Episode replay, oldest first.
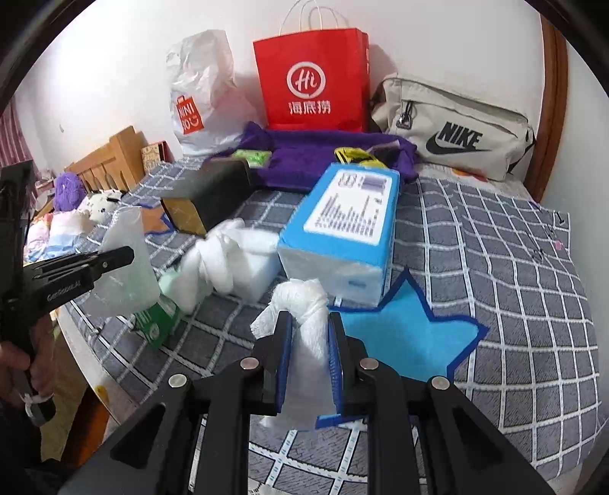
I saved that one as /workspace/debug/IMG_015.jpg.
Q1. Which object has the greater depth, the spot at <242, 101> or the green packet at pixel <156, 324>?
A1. The spot at <242, 101>.

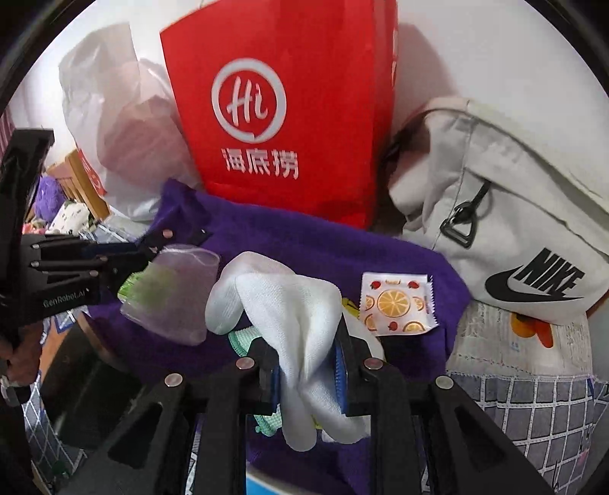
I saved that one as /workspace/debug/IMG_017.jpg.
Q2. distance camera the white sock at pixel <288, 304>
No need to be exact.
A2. 0.09 metres.

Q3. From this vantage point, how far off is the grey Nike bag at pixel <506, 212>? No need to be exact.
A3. 0.14 metres.

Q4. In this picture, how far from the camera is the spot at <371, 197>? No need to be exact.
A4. 0.22 metres.

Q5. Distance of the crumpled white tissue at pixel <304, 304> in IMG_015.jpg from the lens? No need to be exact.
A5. 0.12 metres.

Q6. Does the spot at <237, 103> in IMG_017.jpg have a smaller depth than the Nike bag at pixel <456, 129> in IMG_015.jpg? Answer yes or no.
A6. Yes.

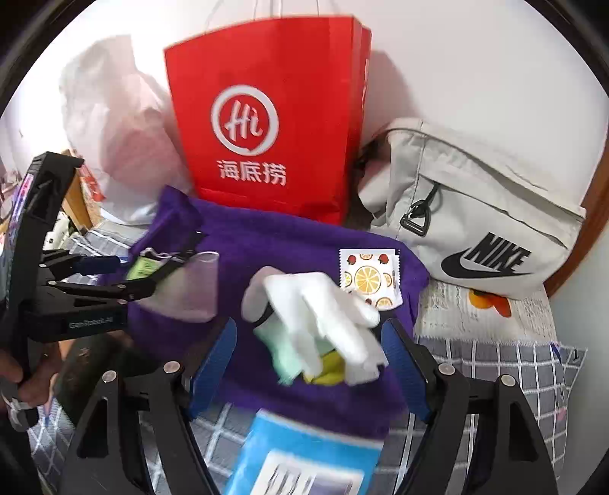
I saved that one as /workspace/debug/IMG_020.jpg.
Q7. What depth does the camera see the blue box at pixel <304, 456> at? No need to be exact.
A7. 0.11 metres.

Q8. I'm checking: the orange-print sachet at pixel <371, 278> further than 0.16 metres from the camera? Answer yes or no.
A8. Yes.

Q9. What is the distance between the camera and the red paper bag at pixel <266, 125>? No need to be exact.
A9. 0.21 metres.

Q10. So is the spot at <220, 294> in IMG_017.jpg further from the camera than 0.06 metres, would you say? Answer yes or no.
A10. Yes.

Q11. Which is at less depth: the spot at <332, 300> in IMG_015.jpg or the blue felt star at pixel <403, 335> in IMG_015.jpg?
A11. The blue felt star at pixel <403, 335> in IMG_015.jpg.

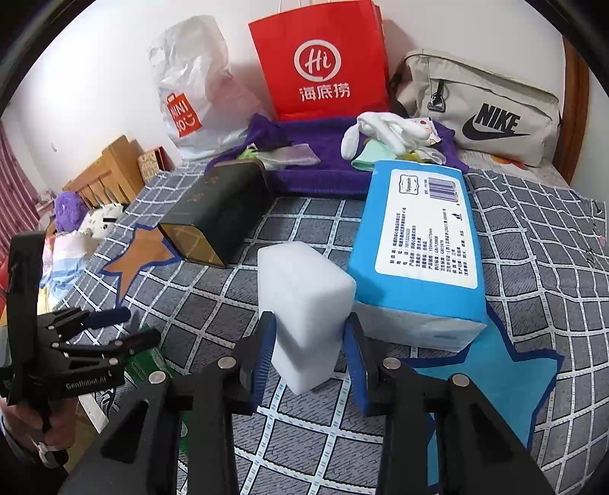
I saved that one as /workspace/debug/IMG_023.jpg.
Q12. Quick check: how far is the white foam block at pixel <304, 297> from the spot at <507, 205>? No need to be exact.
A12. 0.28 metres.

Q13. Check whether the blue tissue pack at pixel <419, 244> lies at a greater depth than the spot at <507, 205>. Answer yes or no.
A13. No.

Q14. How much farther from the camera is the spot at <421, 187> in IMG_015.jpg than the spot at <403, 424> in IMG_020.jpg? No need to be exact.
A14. 0.17 metres.

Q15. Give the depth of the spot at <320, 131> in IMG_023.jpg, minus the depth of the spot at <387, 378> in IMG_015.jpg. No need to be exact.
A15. 0.33 metres.

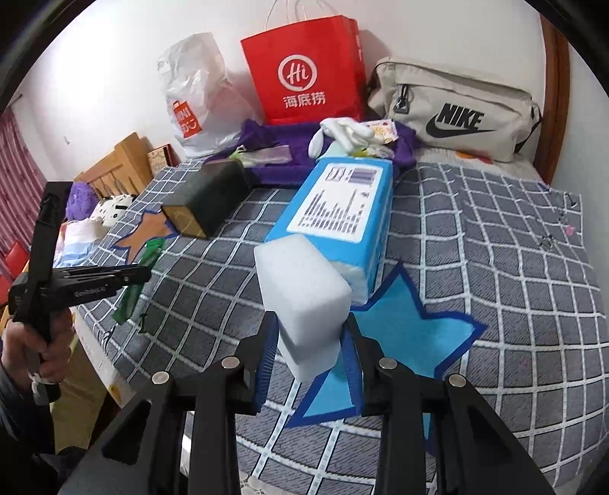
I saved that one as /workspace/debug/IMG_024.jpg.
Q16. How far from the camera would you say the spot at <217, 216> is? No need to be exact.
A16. 0.31 metres.

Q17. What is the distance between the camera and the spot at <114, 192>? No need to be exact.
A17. 1.08 metres.

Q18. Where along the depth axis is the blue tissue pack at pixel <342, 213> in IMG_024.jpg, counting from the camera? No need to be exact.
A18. 0.19 metres.

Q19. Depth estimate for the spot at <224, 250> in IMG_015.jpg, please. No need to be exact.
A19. 0.20 metres.

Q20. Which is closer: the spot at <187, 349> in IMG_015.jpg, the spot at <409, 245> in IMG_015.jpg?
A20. The spot at <187, 349> in IMG_015.jpg.

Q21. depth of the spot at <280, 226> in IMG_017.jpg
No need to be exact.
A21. 0.25 metres.

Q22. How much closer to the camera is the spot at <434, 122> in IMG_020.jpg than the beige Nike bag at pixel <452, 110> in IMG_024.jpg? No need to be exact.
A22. 0.04 metres.

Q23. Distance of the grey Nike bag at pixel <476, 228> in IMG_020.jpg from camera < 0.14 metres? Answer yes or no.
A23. No.

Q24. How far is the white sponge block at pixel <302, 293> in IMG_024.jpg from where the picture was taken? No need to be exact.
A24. 0.10 metres.

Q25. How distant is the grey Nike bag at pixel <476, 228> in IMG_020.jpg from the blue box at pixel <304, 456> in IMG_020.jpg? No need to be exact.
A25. 0.26 metres.

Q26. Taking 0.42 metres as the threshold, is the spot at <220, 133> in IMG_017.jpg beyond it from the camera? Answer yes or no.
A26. No.

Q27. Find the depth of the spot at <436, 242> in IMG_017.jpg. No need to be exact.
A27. 0.19 metres.

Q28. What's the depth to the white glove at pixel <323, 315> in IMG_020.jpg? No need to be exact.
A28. 0.16 metres.

